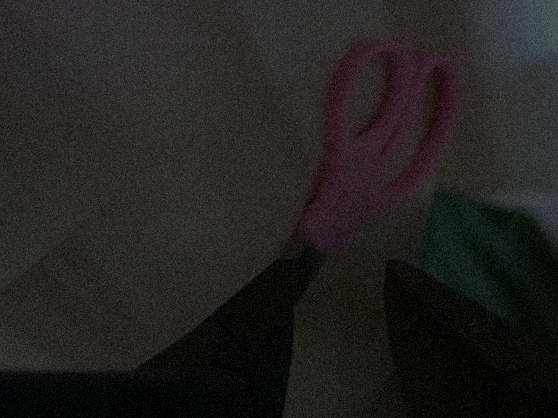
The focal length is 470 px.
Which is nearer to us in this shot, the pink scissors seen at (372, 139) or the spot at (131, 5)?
The spot at (131, 5) sits closer.
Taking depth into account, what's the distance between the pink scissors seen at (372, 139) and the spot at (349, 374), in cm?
About 10.3 centimeters.
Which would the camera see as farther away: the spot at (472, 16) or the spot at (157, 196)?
The spot at (472, 16) sits farther back.
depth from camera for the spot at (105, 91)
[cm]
Roughly 10.3 centimeters from the viewpoint.
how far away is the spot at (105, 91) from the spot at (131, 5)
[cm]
Roughly 1.9 centimeters.
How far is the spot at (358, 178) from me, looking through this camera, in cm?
15.2 centimeters or so.
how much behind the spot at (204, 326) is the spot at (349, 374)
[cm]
12.3 centimeters behind.
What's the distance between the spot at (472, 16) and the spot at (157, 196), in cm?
That's roughly 12.7 centimeters.
